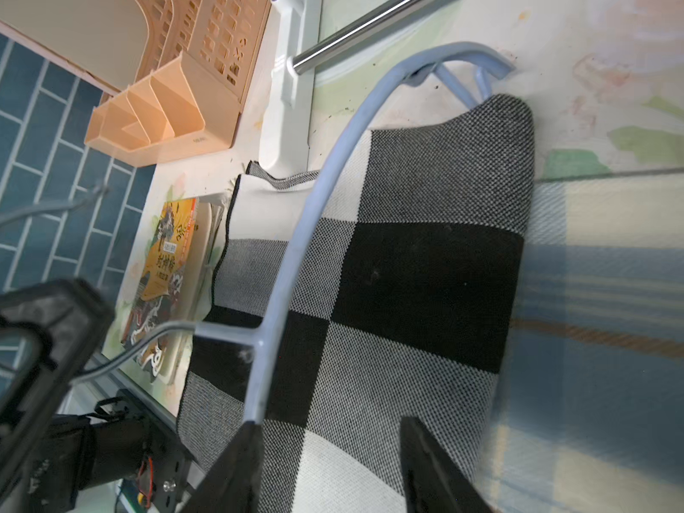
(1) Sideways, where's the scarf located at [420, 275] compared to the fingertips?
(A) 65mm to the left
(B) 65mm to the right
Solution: B
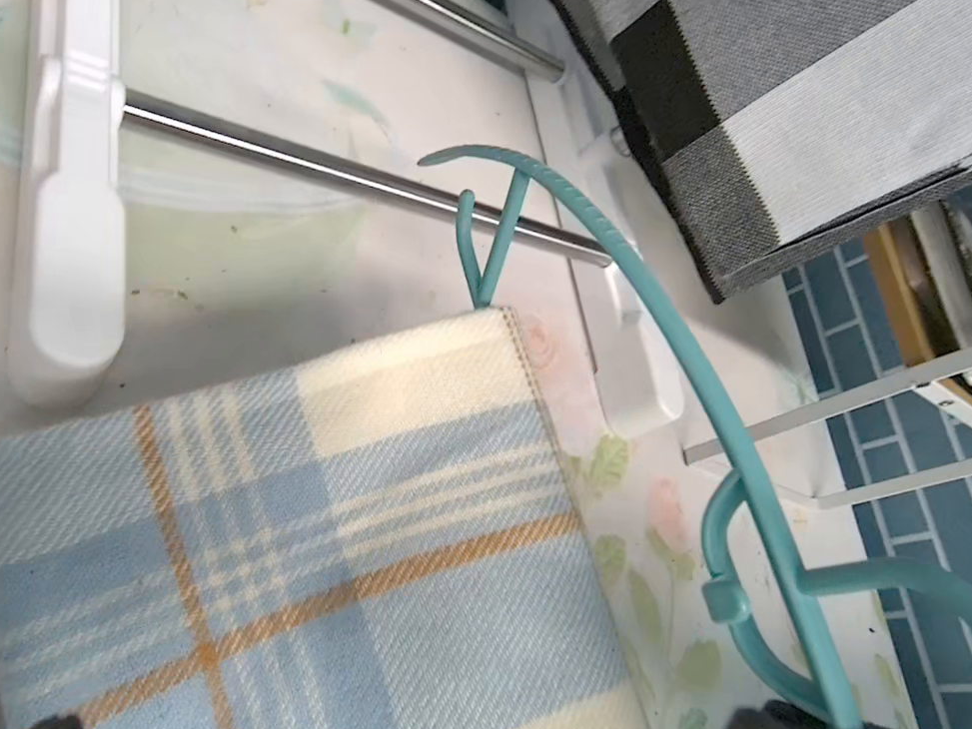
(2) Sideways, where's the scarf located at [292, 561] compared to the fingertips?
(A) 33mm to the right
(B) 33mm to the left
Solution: B
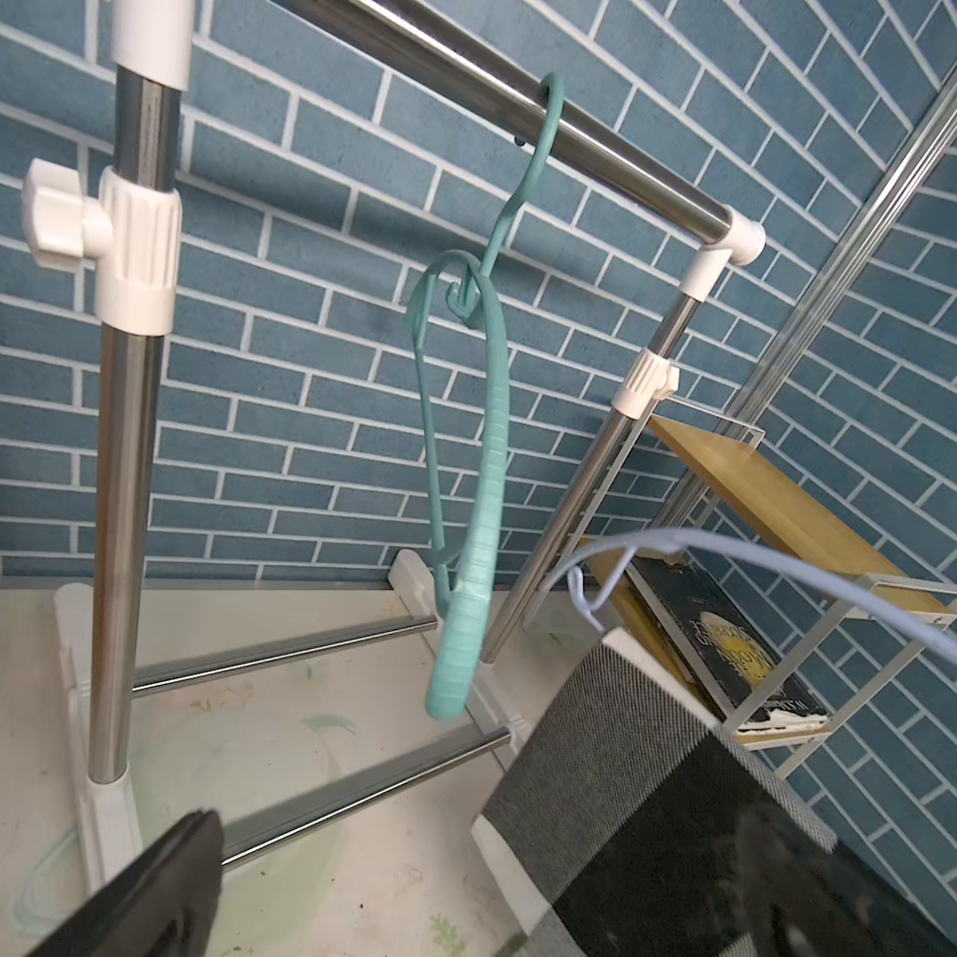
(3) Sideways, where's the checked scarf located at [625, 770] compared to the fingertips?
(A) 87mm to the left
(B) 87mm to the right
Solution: B
